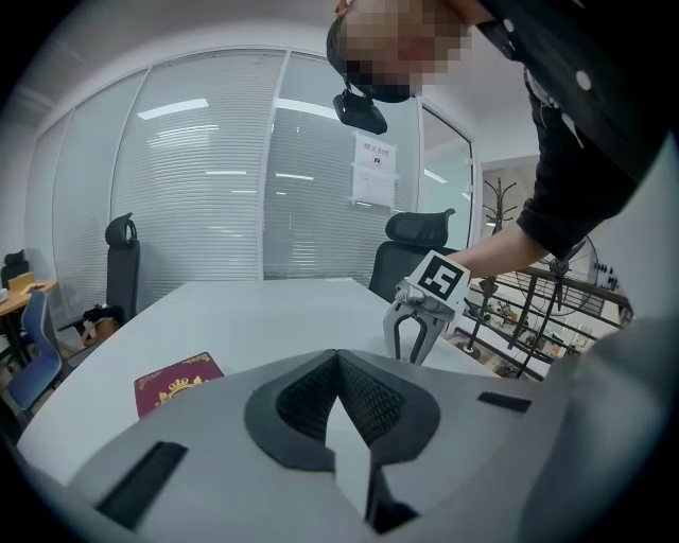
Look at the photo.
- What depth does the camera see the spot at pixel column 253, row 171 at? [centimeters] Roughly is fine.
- About 71 cm.
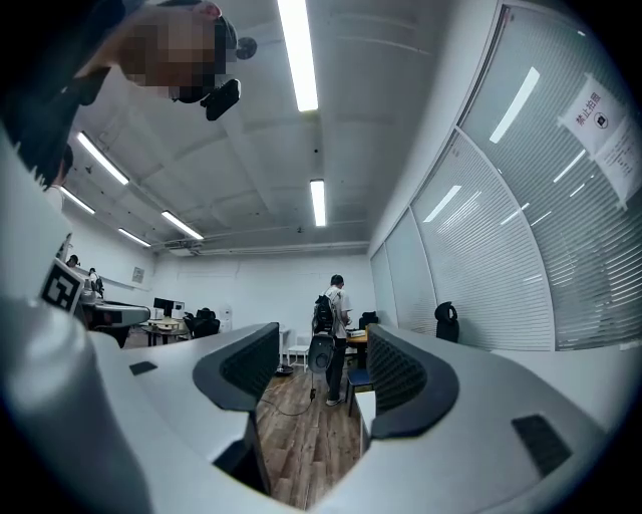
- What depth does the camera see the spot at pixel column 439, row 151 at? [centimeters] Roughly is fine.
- About 101 cm.
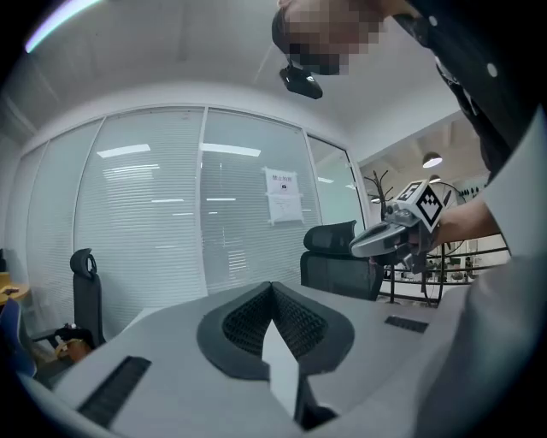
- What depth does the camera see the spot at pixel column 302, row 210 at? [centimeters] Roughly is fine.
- About 113 cm.
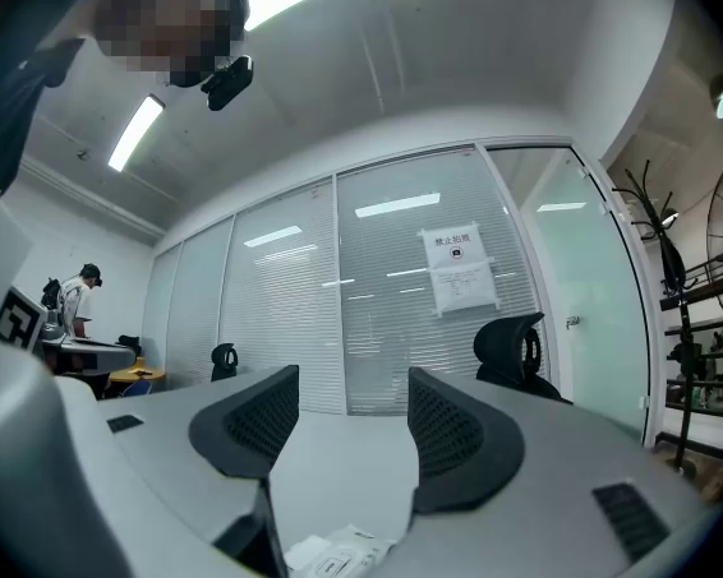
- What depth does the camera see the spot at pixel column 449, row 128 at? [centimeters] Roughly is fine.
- About 113 cm.
